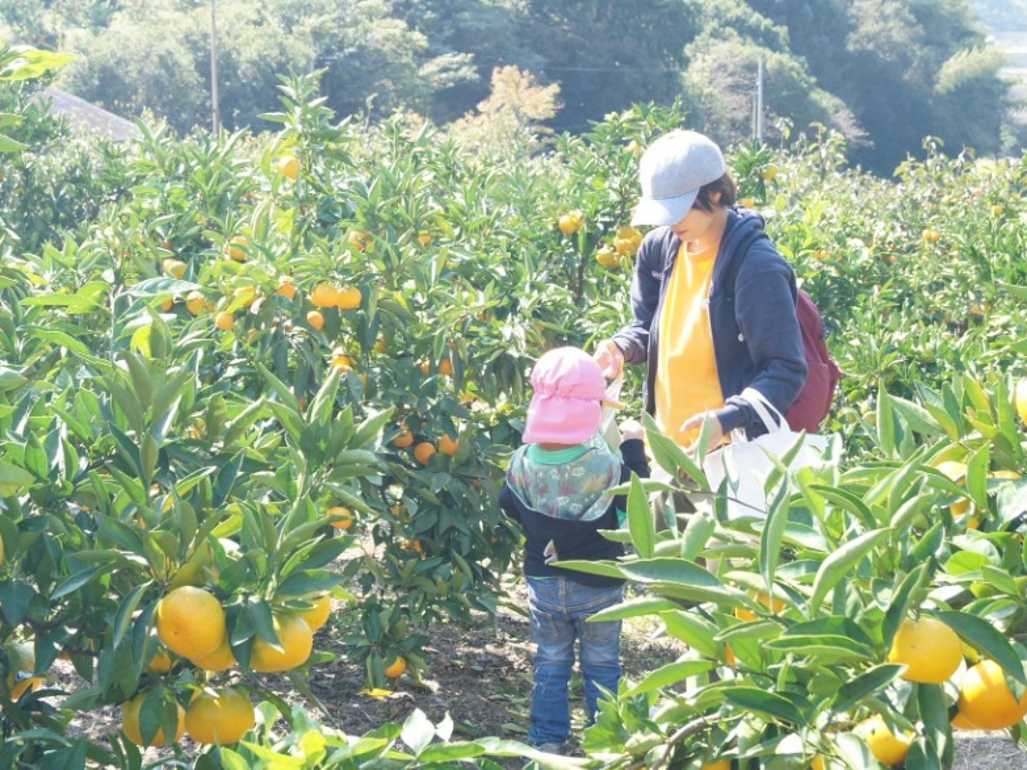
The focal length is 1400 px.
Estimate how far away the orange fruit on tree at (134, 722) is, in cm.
150.0
